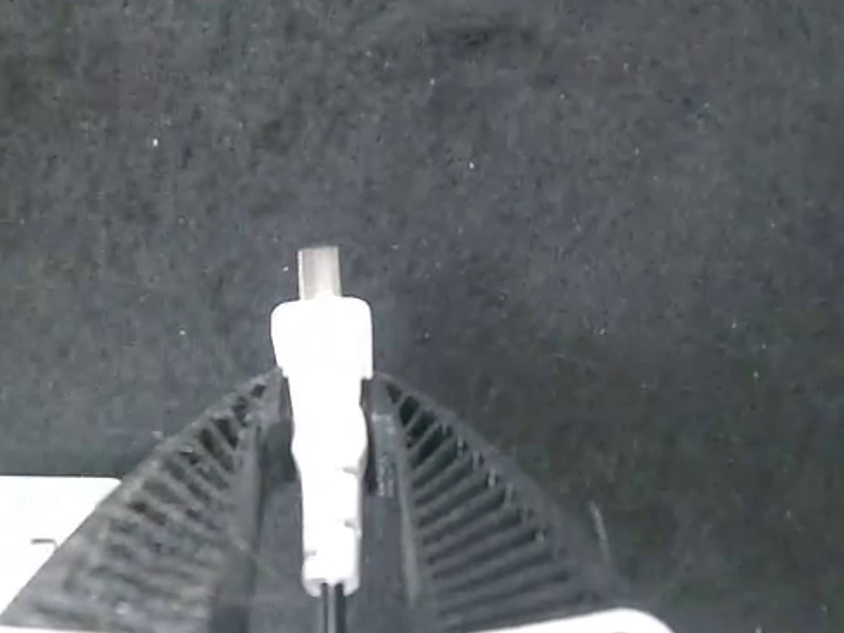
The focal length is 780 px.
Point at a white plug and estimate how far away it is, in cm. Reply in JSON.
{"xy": [321, 333], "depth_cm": 12.7}
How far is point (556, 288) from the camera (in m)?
0.155
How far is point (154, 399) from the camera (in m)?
0.157
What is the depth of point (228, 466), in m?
0.107
